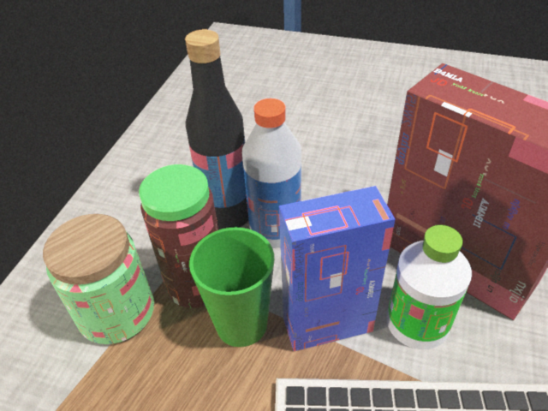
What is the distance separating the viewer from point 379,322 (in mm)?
520

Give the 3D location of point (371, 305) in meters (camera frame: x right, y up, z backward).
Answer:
(0.089, -0.092, -0.475)

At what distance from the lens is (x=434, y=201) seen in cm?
49.9

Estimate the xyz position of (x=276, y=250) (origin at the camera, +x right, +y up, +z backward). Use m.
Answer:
(0.003, -0.051, -0.590)

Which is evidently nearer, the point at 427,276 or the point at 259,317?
the point at 427,276

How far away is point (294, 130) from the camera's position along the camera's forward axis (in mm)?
743

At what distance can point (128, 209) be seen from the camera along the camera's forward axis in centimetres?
64.4

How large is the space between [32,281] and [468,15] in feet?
9.519

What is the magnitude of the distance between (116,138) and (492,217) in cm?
198.2

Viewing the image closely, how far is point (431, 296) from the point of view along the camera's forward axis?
1.430 feet

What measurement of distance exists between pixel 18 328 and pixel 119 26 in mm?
2731

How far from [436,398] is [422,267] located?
11.6 cm

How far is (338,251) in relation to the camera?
1.327 feet

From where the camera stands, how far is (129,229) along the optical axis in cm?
62.1

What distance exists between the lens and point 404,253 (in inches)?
18.18

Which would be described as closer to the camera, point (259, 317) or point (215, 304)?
point (215, 304)

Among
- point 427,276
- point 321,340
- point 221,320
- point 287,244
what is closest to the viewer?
point 287,244
